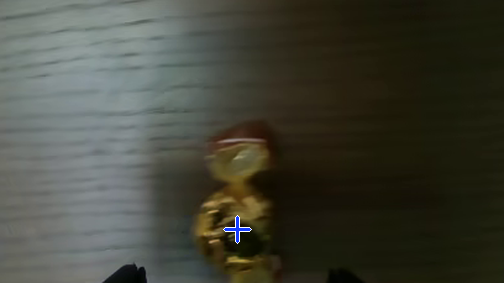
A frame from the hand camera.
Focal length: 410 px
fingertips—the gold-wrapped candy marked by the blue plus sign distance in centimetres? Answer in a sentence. The straight-line distance between the gripper tips and the gold-wrapped candy marked by the blue plus sign is 1.0 centimetres.
